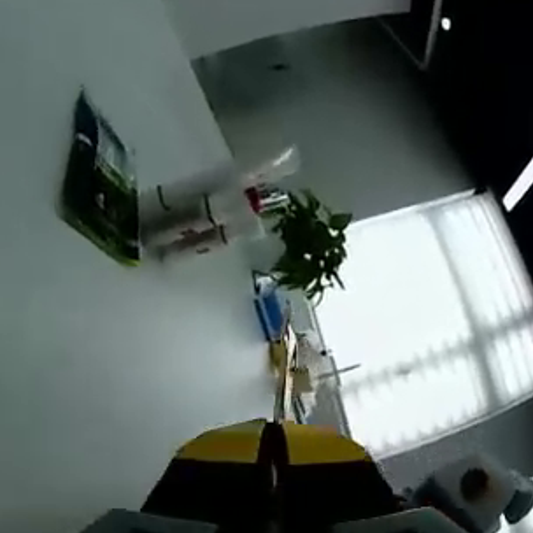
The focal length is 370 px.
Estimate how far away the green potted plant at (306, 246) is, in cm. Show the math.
Actual span ≈ 23.6 cm
Endpoints: (282, 243), (347, 251)
Apparent span = √((347 - 282)² + (251 - 243)²) = 65 px
Depth = focal length · actual span / apparent span = 370 · 23.6 / 65 = 134.3 cm
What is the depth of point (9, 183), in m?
0.18
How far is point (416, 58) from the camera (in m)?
3.07
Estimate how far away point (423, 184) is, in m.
2.81
